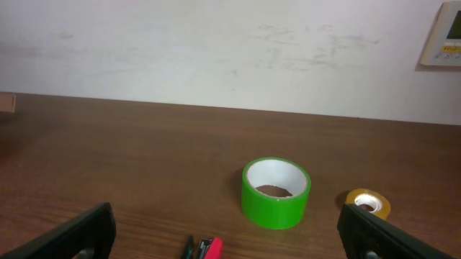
**Dragging the yellow tape roll located at (365, 198) to the left in the image: away from the centre or toward the centre?**
Toward the centre.

**If a marble started at the yellow tape roll located at (365, 198) and rolled straight toward the right edge of the photo, would it cross the photo's centre line?**
No.

